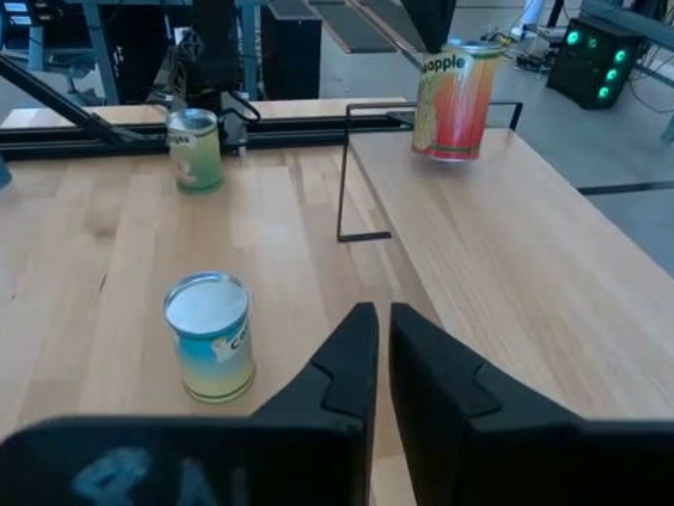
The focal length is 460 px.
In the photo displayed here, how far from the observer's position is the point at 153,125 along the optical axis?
2.475 ft

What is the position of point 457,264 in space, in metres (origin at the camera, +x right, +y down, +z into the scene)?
(0.091, 0.009, 0.344)

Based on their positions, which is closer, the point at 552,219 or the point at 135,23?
the point at 552,219

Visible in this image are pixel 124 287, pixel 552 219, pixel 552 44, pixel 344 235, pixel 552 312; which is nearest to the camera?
pixel 552 312

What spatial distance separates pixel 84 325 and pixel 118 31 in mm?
1855

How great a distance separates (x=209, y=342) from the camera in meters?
0.352

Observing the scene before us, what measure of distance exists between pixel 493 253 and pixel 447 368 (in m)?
0.305

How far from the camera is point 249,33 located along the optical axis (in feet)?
6.862

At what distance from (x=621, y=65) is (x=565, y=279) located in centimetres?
358.2

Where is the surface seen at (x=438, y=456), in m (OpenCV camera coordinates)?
(0.016, 0.032, 0.072)

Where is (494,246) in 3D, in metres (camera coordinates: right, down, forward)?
(0.126, -0.005, 0.365)

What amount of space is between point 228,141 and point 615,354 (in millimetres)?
611

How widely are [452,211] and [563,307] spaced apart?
122mm

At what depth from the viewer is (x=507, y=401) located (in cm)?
6.2

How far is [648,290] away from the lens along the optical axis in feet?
1.104

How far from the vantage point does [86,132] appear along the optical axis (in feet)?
2.283

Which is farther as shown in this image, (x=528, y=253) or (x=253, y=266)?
(x=253, y=266)

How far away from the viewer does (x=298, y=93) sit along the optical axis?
2.618 metres

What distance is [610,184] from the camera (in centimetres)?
255.0

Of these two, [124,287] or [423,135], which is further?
[124,287]

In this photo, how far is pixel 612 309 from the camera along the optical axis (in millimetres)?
318

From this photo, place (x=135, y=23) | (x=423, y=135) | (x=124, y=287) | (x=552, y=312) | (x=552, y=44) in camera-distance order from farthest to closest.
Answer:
(x=552, y=44), (x=135, y=23), (x=124, y=287), (x=423, y=135), (x=552, y=312)

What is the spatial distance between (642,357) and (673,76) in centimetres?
394.8
